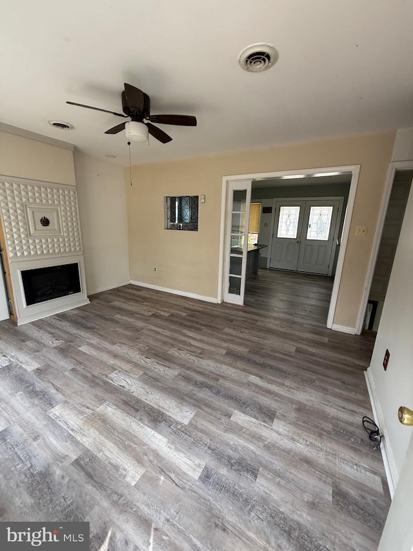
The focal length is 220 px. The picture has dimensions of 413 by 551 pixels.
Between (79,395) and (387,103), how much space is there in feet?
12.0

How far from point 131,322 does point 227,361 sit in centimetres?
154

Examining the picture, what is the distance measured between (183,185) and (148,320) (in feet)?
7.94

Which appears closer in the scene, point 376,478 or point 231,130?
point 376,478

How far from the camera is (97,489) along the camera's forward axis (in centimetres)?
122

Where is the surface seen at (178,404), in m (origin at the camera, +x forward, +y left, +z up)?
(1.81, 0.23, -1.05)

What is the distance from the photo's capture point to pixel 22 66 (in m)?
1.65

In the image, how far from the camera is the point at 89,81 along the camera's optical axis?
1.80 meters

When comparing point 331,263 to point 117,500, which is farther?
point 331,263

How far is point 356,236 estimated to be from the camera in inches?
112

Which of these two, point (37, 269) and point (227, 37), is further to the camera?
point (37, 269)

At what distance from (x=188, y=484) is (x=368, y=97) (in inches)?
123

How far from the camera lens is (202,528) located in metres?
1.08

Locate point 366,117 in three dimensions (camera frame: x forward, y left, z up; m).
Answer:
(2.23, -1.60, 1.58)

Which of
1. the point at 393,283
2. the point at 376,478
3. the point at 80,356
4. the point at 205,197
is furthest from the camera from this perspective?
the point at 205,197

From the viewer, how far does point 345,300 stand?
3047 mm

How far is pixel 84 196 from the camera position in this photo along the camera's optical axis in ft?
12.7

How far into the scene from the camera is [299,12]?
1.18m

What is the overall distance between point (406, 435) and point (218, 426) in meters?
1.12

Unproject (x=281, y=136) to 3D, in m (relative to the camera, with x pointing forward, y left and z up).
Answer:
(2.79, -0.94, 1.75)

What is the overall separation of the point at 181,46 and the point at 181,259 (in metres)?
3.11

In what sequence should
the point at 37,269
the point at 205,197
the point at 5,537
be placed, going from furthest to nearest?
1. the point at 205,197
2. the point at 37,269
3. the point at 5,537

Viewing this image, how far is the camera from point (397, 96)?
73.1 inches
